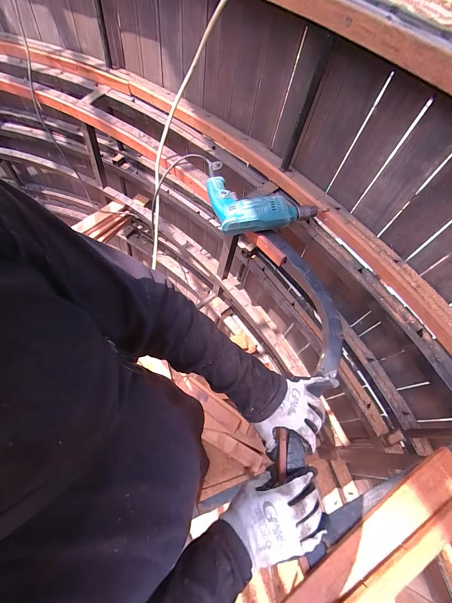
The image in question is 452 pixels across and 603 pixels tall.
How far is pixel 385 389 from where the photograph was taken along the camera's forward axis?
682 mm

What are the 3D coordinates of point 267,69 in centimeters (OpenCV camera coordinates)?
(10.1, -55.5, 63.7)

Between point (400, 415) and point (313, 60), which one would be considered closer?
point (313, 60)

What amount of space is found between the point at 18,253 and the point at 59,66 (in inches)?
43.59

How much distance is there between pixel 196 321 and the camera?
0.387 meters

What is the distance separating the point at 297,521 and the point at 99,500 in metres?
0.287

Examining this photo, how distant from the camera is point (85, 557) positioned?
0.561 feet

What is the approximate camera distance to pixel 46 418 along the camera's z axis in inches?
5.97

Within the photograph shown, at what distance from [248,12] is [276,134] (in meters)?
0.225

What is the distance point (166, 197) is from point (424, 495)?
106.2cm

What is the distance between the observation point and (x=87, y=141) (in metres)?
0.974

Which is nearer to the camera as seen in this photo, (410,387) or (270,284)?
(410,387)

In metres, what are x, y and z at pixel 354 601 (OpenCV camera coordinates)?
(0.157, 0.366, 0.324)

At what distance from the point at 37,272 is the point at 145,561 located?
0.869 feet

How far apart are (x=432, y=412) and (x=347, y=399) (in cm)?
24.0

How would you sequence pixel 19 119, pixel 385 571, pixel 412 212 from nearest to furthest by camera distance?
pixel 385 571
pixel 412 212
pixel 19 119

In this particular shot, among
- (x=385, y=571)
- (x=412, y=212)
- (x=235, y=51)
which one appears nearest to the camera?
(x=385, y=571)

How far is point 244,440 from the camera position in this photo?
109.6cm

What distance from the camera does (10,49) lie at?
892 millimetres

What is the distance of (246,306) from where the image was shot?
33.10 inches

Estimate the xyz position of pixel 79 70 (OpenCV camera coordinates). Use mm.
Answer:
(-482, -759, 872)

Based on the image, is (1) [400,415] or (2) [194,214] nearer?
(1) [400,415]

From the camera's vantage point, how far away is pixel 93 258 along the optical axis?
0.266m
